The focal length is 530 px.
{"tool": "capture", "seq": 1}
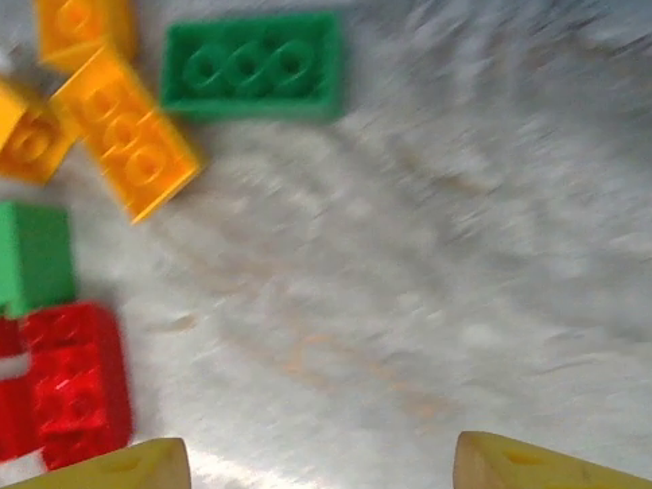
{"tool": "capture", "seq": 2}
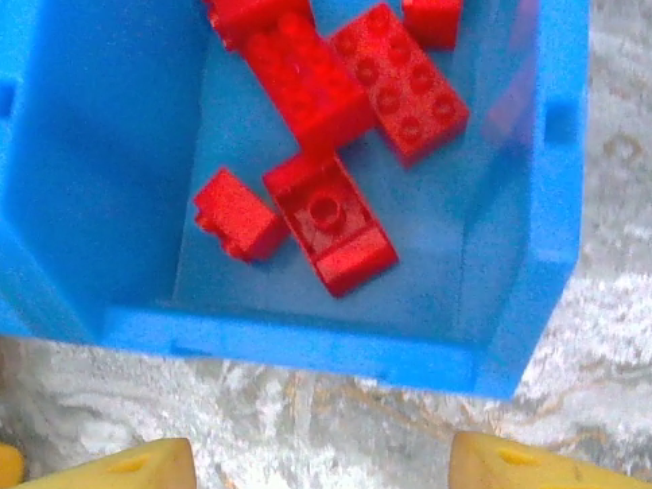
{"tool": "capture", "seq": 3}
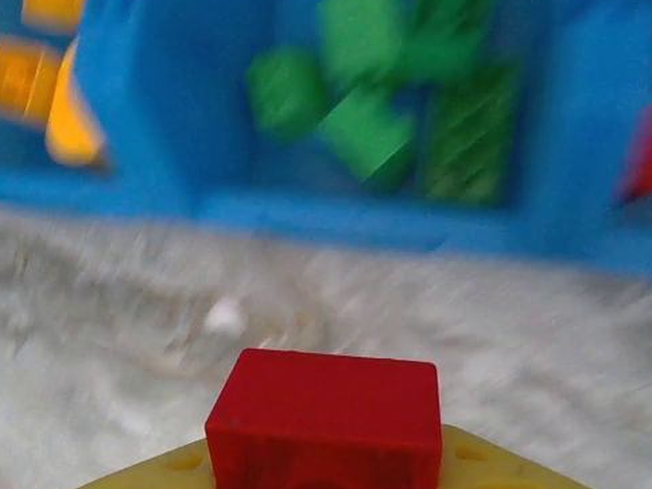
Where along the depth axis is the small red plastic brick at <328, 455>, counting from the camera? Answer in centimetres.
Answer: 6.8 centimeters
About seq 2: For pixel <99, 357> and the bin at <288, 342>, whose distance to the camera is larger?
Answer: pixel <99, 357>
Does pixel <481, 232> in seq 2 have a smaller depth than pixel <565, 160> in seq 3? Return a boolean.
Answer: false
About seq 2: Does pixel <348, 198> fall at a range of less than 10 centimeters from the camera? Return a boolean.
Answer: false
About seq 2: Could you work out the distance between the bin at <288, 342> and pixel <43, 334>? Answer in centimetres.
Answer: 8.7 centimeters
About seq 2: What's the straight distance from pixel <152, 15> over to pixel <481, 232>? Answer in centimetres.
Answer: 14.9 centimeters
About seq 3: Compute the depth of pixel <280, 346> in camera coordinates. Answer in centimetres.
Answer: 26.4 centimeters
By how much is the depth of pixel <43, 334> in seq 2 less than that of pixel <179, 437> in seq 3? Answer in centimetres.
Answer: 9.1 centimeters
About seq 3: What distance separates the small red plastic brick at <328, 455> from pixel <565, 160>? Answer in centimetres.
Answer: 11.6 centimeters
